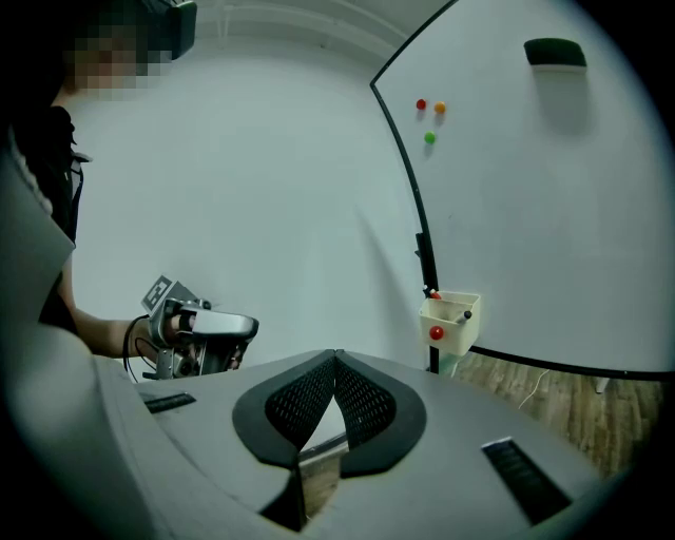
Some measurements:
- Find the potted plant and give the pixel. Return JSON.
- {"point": null}
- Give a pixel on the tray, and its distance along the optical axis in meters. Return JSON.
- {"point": [450, 315], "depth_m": 0.32}
